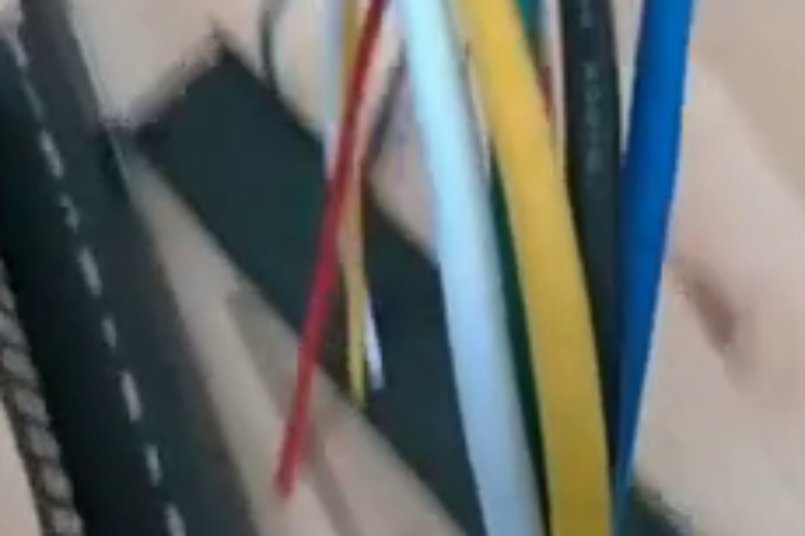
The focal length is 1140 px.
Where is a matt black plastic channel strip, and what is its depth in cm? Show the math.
Position in the image: (141, 502)
Edge pixels: (10, 415), (188, 351)
Span in the image = √((188 − 10)² + (415 − 351)²) = 189 px
Physical span ≈ 6.1 cm
Depth = focal length × physical span ÷ span in the image = 1140 × 6.1 ÷ 189 = 36.8 cm
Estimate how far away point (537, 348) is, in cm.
9.1
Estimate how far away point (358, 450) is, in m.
0.361
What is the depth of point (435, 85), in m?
0.095
